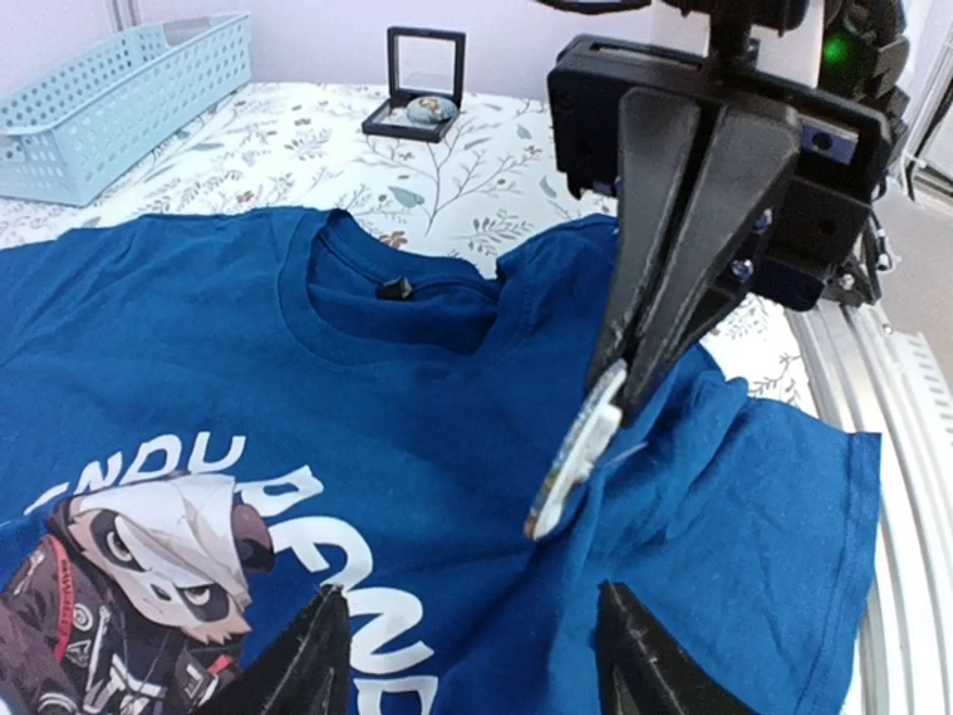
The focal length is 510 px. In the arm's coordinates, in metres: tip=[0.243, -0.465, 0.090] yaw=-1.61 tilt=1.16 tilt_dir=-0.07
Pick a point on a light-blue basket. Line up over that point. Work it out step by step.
Light-blue basket: pixel (81, 125)
Where the gripper would land: (458, 654)
Gap right in the image ≈ -0.303 m
Gap up in the image ≈ 0.295 m
Image right, in the arm's axes = (cos(yaw), sin(yaw)) = (cos(-1.61), sin(-1.61)) = (-0.039, -0.999)
Image up, in the arm's axes = (-sin(yaw), cos(yaw)) = (0.999, -0.039)
Move = gap right × image right + gap up × image up = -0.303 × (-0.039, -0.999) + 0.295 × (0.999, -0.039) = (0.307, 0.291) m
New position = tip + move = (0.243, -0.465) + (0.307, 0.291) = (0.550, -0.174) m
Length of the move = √(0.307² + 0.291²) = 0.423 m
Already lined up (within 0.02 m)? 0.423 ≥ 0.02, so no
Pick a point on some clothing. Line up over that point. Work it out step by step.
Clothing: pixel (375, 435)
Where the gripper would land: (458, 654)
Gap right in the image ≈ -0.037 m
Gap up in the image ≈ 0.089 m
Image right, in the arm's axes = (cos(yaw), sin(yaw)) = (cos(-1.61), sin(-1.61)) = (-0.039, -0.999)
Image up, in the arm's axes = (-sin(yaw), cos(yaw)) = (0.999, -0.039)
Move = gap right × image right + gap up × image up = -0.037 × (-0.039, -0.999) + 0.089 × (0.999, -0.039) = (0.090, 0.033) m
New position = tip + move = (0.243, -0.465) + (0.090, 0.033) = (0.333, -0.432) m
Length of the move = √(0.090² + 0.033²) = 0.096 m
Already lined up (within 0.02 m)? 0.096 ≥ 0.02, so no
